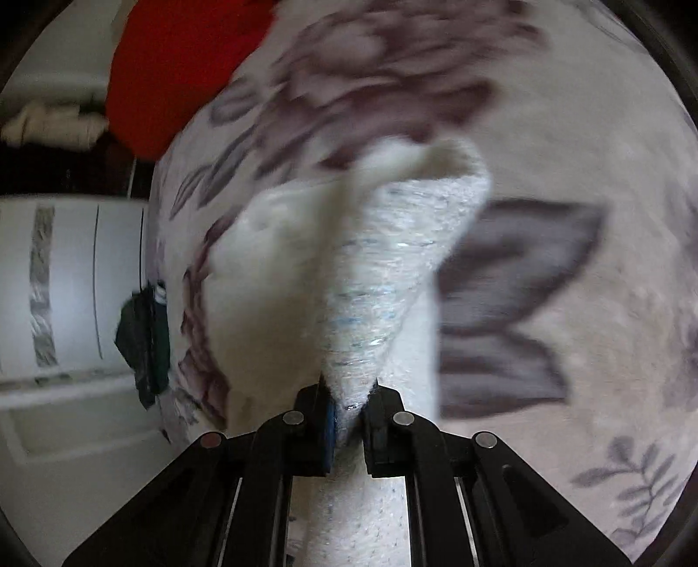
(1) How far away from the viewer does the surface at <191, 213> sit? In millimetres, please.
Solution: 413 millimeters
(2) depth check: the surface at <336, 108> beyond the surface at <480, 83>?
Solution: Yep
(3) Would you say the surface at <223, 138> is behind the surface at <449, 300>, depth-wise, from the camera's view?
Solution: Yep
(4) Tell me the distance from the viewpoint to the surface at <537, 353>. In millimetres, please.
Solution: 162 millimeters
(5) What distance separates the surface at <460, 367> from the camera? In millimetres, please.
Solution: 195 millimeters
(6) Using depth, how far is the surface at <460, 367> from the surface at <191, 213>? In millimetres, please.
Solution: 483 millimeters
